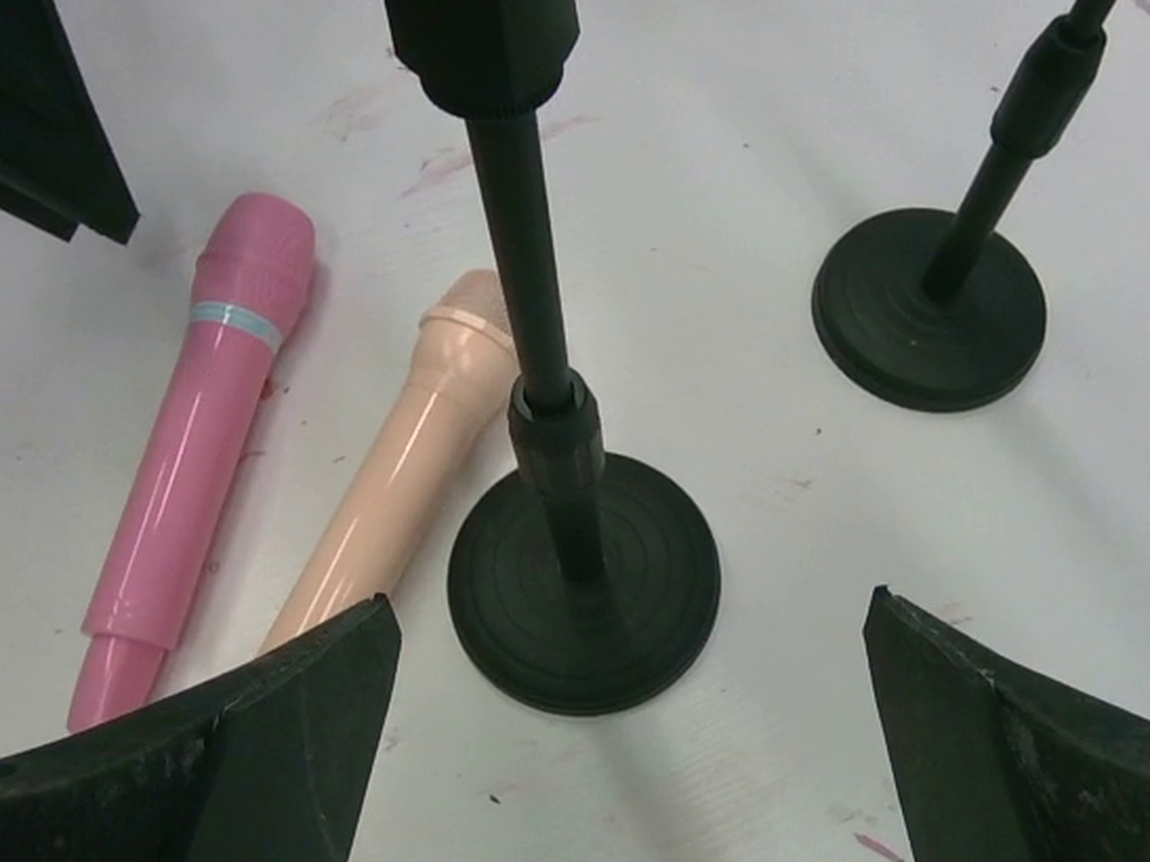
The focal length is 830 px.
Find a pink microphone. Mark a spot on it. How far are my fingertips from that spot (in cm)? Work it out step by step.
Where the fingertips would meet: pixel (629, 618), depth ≈ 14.9 cm
Pink microphone: pixel (253, 268), depth ≈ 34.6 cm
Forward = object depth - fingertip depth = 34.6 - 14.9 = 19.7 cm
Right of the fingertips ≈ -16.7 cm
Down from the fingertips ≈ -12.1 cm
Distance = √(forward² + right² + down²) = √(19.7² + (-16.7)² + (-12.1)²) = 28.5 cm
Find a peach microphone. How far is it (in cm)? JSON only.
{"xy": [463, 366], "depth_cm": 33.0}
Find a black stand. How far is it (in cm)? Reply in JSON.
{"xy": [926, 303], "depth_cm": 38.0}
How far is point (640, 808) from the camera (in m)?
0.31
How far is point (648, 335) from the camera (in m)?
0.39
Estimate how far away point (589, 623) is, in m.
0.32
